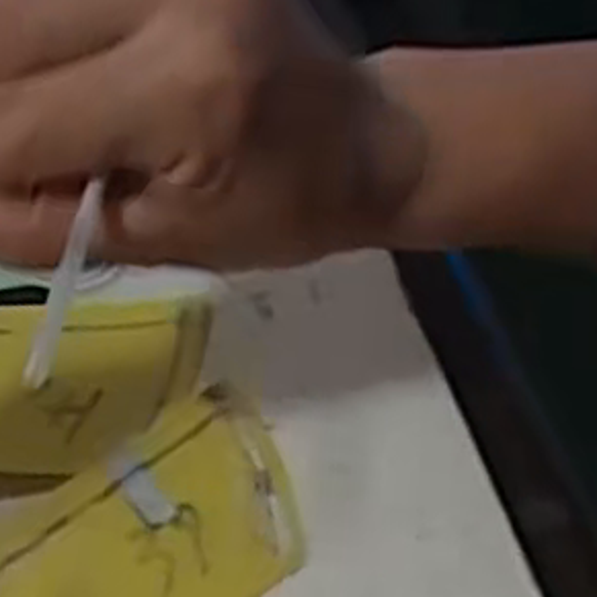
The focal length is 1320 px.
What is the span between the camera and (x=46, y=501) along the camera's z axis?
1.268 ft

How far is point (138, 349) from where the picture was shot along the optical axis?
42.2 centimetres

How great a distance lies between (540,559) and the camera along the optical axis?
0.377 metres

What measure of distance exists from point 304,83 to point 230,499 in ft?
0.464

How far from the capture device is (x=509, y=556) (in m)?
0.371

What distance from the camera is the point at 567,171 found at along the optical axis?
1.167 ft

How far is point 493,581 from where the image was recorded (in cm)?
36.5

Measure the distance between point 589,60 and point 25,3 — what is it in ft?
0.525

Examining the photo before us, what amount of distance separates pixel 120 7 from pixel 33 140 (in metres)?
0.035

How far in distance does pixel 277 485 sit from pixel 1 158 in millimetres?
148

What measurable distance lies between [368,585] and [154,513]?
0.213 feet

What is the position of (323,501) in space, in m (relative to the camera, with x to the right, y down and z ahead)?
(0.007, 0.059, 0.381)

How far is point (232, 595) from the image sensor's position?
36.5cm

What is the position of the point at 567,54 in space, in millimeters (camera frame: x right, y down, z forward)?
(73, -67, 362)

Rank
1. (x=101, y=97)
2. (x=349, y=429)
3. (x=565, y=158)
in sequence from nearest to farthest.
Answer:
(x=101, y=97) → (x=565, y=158) → (x=349, y=429)

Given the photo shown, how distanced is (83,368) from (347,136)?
0.146 m

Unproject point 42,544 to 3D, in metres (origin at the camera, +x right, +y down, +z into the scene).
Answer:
(-0.074, 0.071, 0.378)

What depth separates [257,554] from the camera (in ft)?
1.220

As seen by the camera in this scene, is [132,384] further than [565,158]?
Yes

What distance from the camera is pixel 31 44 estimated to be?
28.3 centimetres

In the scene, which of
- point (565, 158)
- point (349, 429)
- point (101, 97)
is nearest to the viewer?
point (101, 97)

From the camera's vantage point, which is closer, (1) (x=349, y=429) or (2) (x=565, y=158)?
(2) (x=565, y=158)
